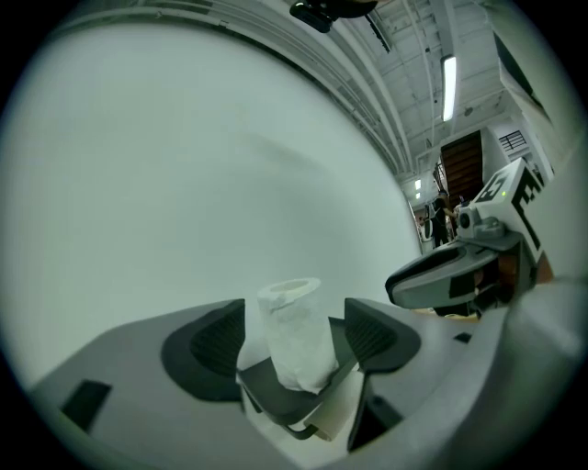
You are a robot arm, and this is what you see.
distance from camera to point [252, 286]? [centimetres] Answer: About 16.4 cm.
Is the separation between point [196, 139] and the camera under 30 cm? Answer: Yes.
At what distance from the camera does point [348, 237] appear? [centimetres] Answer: About 36.7 cm.
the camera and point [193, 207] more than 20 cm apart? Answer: No.
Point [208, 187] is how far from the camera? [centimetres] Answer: About 15.7 cm.
